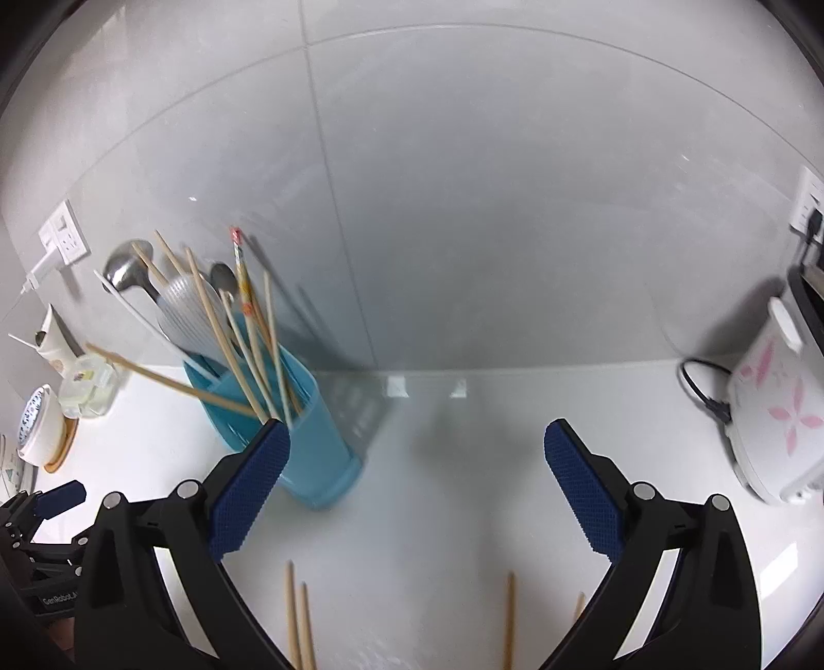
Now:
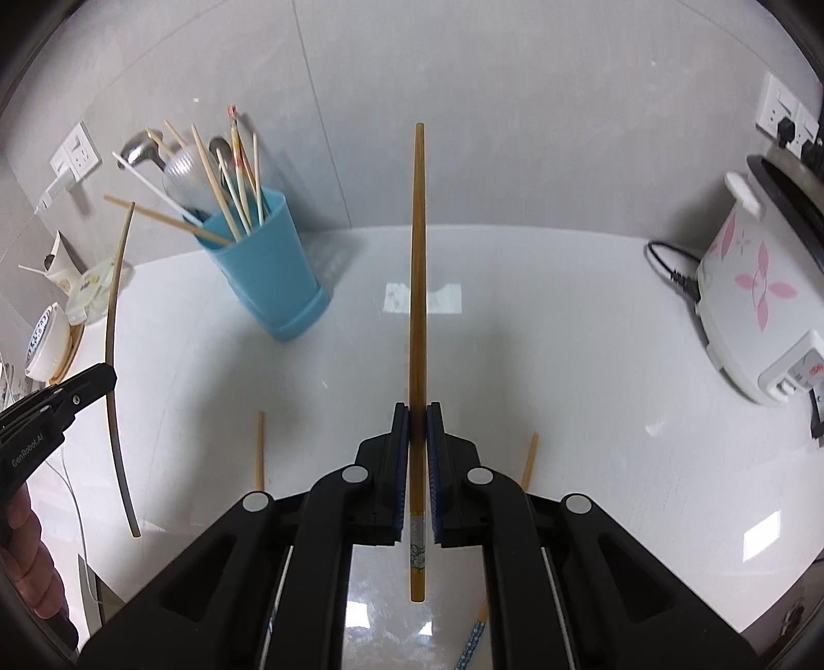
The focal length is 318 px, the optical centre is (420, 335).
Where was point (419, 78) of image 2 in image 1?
[471, 215]
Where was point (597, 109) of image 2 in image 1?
[654, 244]
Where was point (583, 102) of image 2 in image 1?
[642, 238]
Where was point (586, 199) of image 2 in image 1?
[627, 334]
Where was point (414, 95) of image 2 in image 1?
[463, 235]
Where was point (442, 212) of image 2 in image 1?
[479, 357]
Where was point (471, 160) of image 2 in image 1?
[518, 307]
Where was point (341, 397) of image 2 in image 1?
[388, 576]
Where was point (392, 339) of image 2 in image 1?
[437, 514]
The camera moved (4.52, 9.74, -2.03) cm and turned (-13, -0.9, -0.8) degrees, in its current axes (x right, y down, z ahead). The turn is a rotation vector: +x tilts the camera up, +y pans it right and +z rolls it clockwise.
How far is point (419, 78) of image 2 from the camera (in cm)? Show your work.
Match in image 1: (471, 215)
Lens distortion: too large to triangulate
Depth by eye: about 22.5 cm
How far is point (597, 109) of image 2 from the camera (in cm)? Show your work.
Match in image 1: (654, 244)
Lens distortion: too large to triangulate
Depth by eye: about 22.2 cm
